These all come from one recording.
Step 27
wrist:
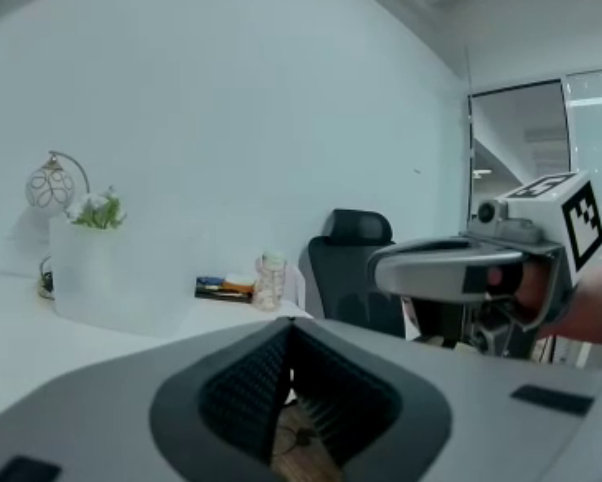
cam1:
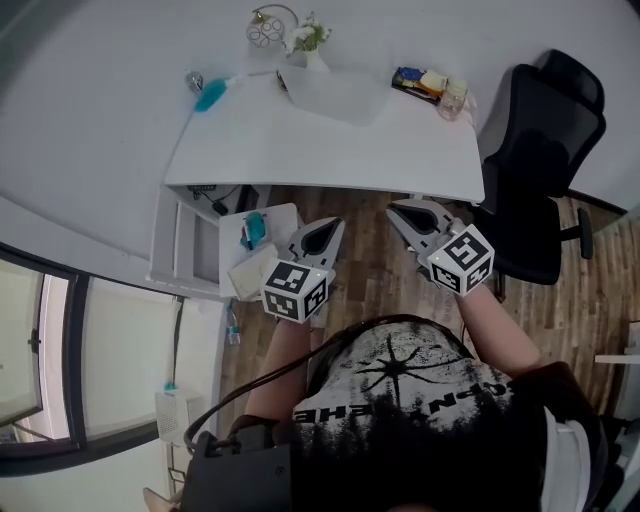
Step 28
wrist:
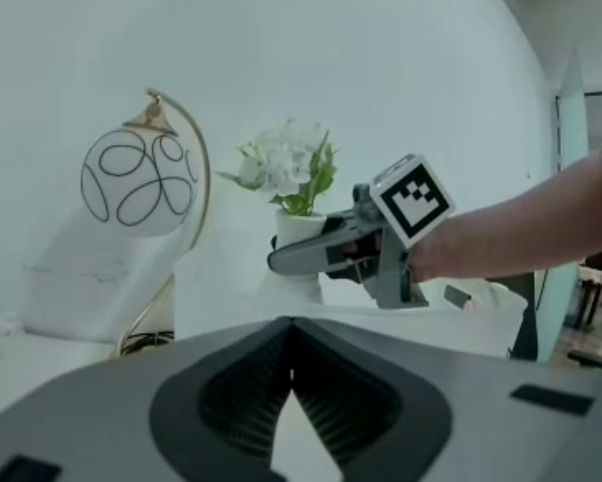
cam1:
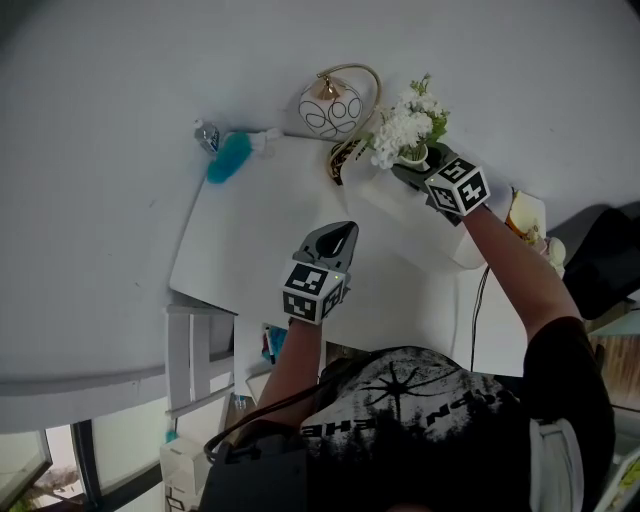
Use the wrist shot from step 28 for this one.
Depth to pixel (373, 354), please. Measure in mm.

Somewhere near 83 mm.

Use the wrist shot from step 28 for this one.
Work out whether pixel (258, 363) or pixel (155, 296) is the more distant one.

Pixel (155, 296) is deeper.

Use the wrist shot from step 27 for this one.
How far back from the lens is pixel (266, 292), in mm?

759 mm or so.

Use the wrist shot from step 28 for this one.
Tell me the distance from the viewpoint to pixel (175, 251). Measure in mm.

Depth: 392 mm.

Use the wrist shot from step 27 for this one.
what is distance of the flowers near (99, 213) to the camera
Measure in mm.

Close to 548 mm.

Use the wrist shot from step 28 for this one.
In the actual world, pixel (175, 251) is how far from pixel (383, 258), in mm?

About 326 mm.

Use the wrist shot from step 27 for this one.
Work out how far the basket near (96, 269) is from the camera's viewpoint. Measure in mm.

Close to 548 mm.

